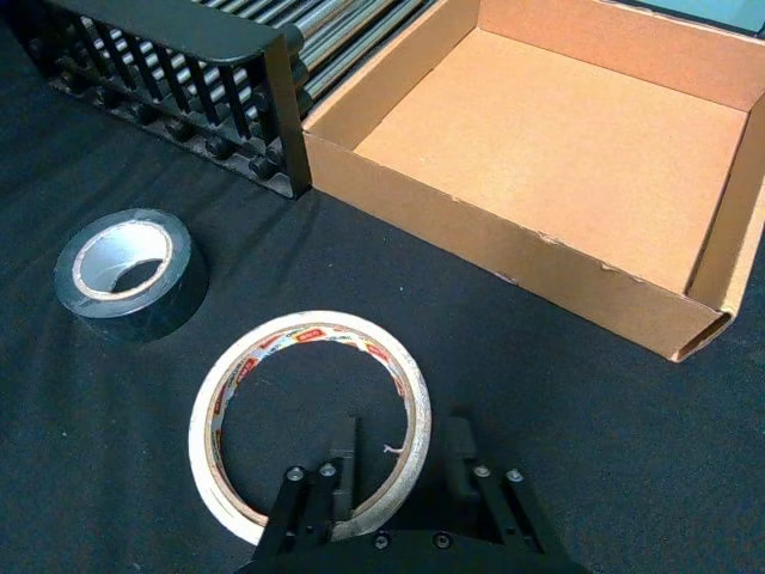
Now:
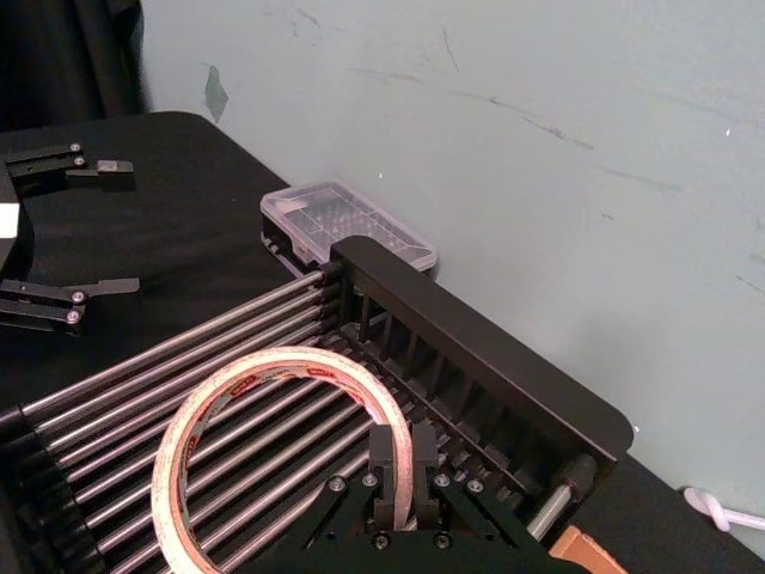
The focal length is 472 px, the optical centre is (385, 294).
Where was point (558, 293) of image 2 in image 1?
out of view
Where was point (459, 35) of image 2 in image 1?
out of view
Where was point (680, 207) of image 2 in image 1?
out of view
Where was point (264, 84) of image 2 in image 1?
out of view
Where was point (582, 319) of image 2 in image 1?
out of view
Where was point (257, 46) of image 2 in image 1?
out of view
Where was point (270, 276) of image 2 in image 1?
out of view
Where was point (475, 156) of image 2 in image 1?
out of view
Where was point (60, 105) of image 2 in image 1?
out of view
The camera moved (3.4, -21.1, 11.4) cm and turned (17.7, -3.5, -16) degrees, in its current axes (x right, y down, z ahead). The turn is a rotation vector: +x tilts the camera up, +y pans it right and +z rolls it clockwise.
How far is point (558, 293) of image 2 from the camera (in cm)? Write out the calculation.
Match in image 1: out of view, so can't triangulate
Depth ≈ 34.2 cm
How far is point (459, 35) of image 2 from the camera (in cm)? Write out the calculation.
Match in image 1: out of view, so can't triangulate
Depth ≈ 33.2 cm
